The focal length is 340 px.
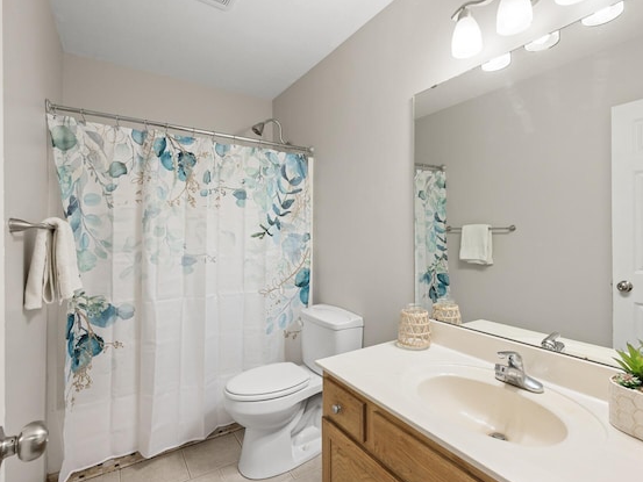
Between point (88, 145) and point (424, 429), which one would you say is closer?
point (424, 429)

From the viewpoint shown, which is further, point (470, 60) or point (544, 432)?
point (470, 60)

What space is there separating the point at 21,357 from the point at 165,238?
80 cm

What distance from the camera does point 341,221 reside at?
2.09 meters

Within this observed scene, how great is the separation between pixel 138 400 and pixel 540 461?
1.91 meters

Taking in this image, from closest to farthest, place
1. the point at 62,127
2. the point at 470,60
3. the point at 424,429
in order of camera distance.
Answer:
the point at 424,429
the point at 470,60
the point at 62,127

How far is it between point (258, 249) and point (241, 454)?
1154 mm

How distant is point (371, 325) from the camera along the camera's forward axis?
6.03ft

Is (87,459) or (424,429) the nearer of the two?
(424,429)

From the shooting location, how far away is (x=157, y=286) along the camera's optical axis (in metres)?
1.87

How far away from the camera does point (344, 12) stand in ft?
5.82

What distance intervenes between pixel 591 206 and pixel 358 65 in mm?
1394

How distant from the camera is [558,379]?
3.39ft

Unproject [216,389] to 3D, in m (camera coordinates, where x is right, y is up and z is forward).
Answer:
(-0.62, -0.89, 2.07)

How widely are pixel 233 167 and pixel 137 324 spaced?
102 cm

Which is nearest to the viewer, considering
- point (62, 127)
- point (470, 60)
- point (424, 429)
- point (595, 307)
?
point (424, 429)

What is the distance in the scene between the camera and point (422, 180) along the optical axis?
1536 millimetres

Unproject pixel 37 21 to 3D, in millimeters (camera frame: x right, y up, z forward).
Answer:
(-1188, 923, 1497)

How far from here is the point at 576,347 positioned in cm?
103

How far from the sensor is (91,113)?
5.66 feet

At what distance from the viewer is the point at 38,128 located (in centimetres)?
155

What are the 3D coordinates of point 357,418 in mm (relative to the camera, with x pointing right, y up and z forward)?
(115, -560, 1066)

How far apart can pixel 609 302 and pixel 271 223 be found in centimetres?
173
